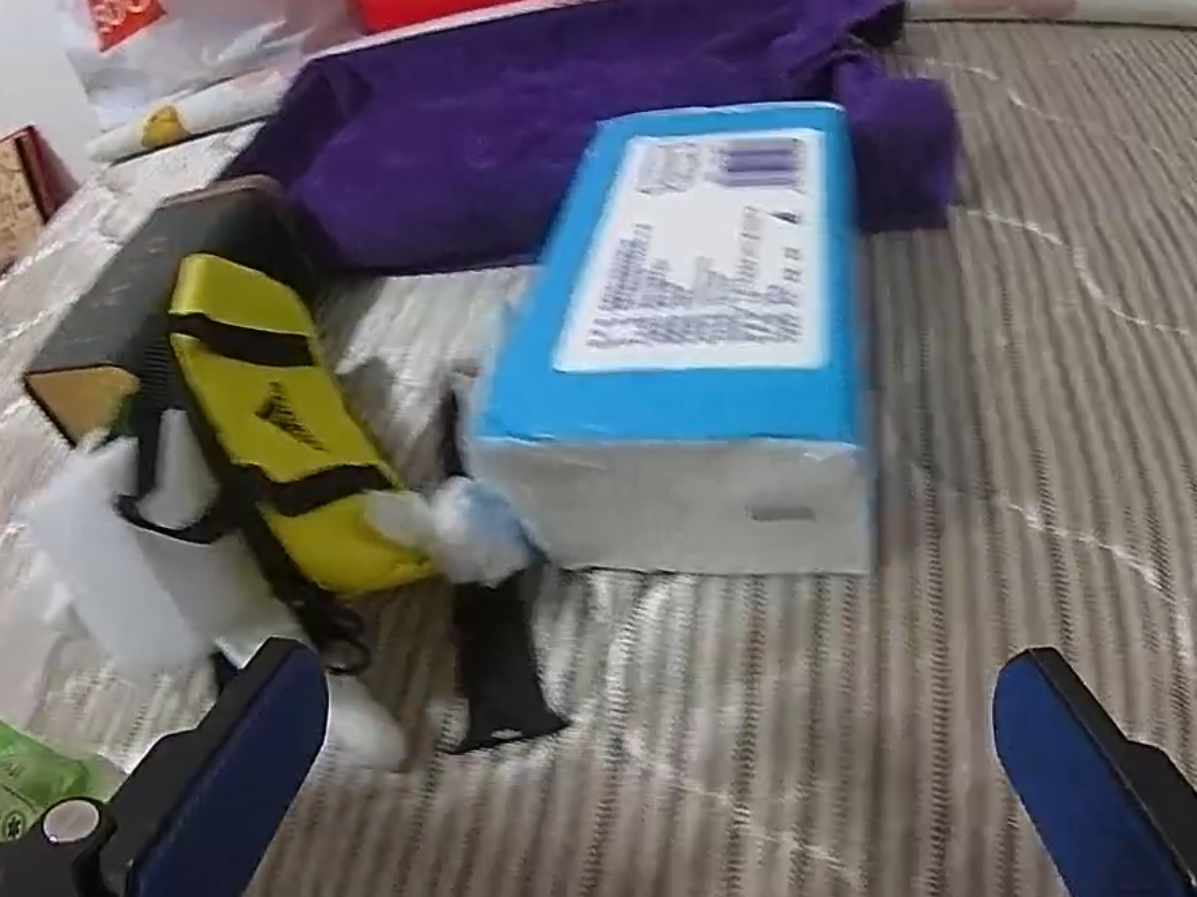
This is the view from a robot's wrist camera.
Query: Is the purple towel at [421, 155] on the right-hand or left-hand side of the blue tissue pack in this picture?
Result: Left.
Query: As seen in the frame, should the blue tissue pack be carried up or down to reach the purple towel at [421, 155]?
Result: Up.
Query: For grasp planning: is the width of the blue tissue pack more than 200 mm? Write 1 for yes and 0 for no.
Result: 0
